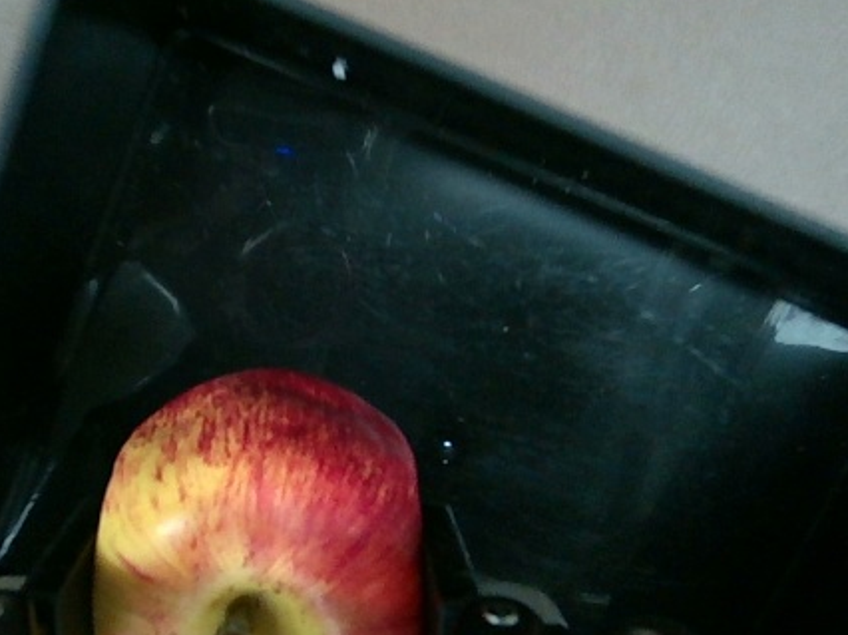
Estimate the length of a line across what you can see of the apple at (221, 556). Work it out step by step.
Physical size ≈ 5.7 cm
Edge pixels: (94, 556), (421, 556)
Size in pixels = 421 - 94 = 327 px
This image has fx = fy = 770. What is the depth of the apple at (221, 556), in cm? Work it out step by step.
Distance from the camera = focal length · physical size / size in pixels = 770 · 5.7 / 327 = 13.4 cm
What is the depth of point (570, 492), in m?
0.297
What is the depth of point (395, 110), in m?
0.269
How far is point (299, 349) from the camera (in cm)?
28.7
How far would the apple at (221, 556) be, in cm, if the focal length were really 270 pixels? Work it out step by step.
Distance from the camera = focal length · physical size / size in pixels = 270 · 5.7 / 327 = 4.7 cm
